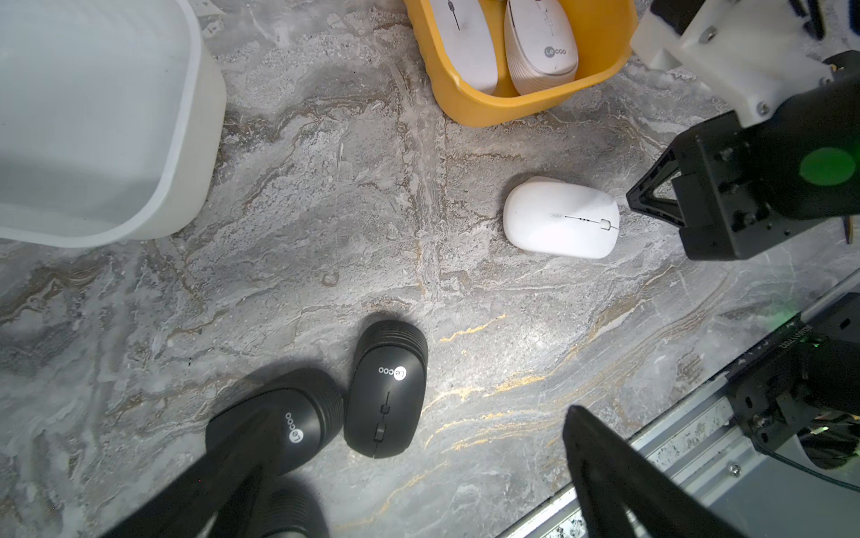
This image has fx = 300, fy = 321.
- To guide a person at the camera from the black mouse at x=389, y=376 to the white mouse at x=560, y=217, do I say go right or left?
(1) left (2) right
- (2) right
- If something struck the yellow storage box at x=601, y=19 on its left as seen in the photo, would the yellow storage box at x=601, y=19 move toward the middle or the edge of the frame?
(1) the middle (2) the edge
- (2) the edge
